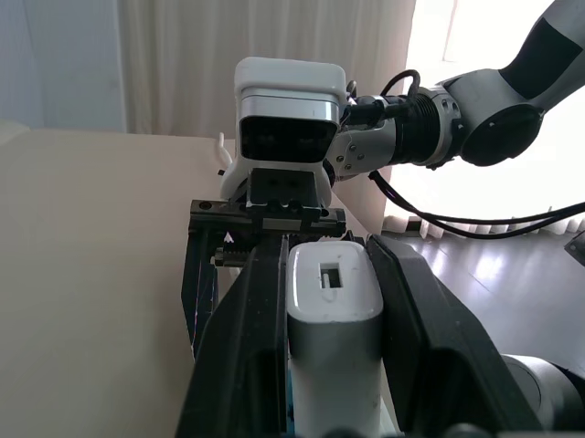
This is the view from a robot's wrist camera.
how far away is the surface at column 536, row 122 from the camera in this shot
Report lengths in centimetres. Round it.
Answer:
28 centimetres.
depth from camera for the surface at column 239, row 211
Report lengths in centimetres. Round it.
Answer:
18 centimetres.
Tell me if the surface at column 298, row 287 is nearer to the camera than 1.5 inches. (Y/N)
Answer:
N.
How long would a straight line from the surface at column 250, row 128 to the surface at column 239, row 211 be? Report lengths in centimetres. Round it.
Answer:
5 centimetres.
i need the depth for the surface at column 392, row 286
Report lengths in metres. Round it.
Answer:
0.08 metres.
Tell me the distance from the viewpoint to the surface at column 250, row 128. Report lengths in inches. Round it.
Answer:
6 inches.
